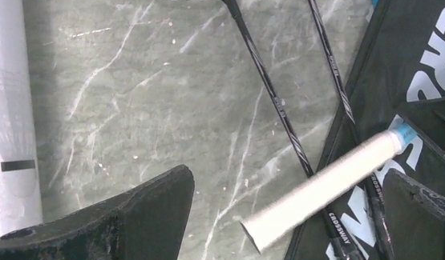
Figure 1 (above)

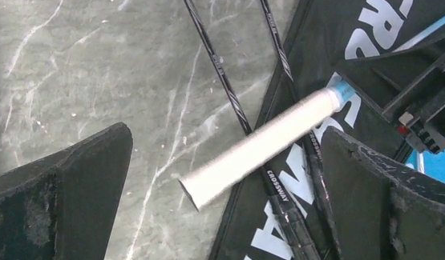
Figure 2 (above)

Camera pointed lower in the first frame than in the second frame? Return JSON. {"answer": "no"}
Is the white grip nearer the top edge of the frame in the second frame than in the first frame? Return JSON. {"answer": "yes"}
